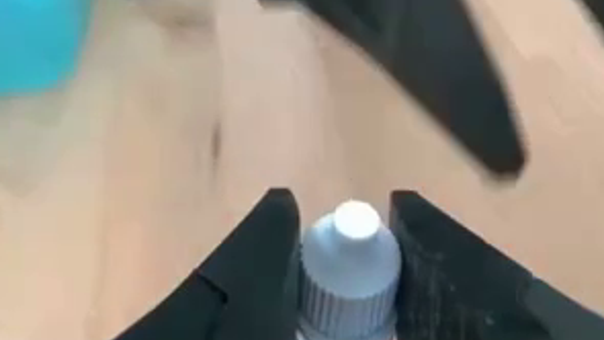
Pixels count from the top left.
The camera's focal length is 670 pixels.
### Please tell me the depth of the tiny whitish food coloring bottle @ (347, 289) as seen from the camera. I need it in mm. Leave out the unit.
92

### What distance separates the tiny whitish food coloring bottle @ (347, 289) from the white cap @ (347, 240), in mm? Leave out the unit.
7

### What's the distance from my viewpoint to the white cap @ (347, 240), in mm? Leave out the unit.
93

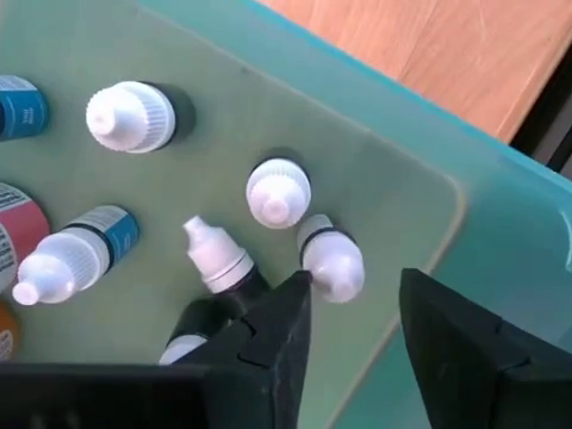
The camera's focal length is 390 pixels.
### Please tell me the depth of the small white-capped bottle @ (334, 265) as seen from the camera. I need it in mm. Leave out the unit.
103

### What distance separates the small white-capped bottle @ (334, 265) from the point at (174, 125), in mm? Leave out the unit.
59

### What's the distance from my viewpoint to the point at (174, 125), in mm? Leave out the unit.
110

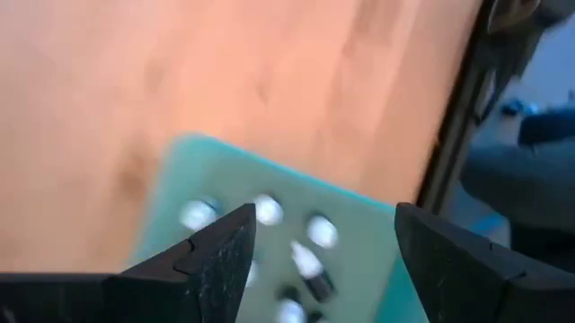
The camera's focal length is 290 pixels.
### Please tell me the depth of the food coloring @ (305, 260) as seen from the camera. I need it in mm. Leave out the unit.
225

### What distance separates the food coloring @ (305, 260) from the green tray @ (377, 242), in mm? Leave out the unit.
61

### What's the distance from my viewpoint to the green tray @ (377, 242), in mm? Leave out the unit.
236

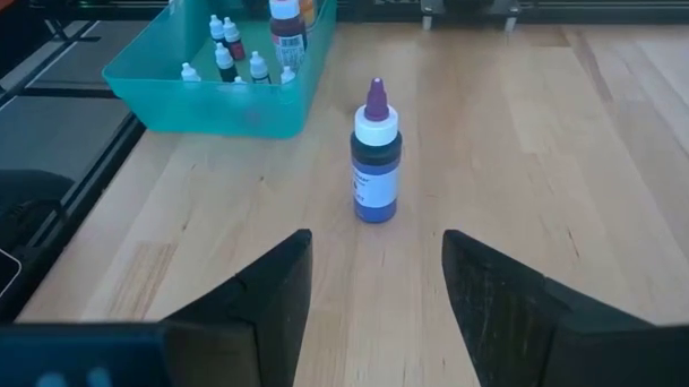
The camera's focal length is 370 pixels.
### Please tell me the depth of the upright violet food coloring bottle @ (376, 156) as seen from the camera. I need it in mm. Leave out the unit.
242

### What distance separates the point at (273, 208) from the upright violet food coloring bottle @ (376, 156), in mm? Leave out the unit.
110

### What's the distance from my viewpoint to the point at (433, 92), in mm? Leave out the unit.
399

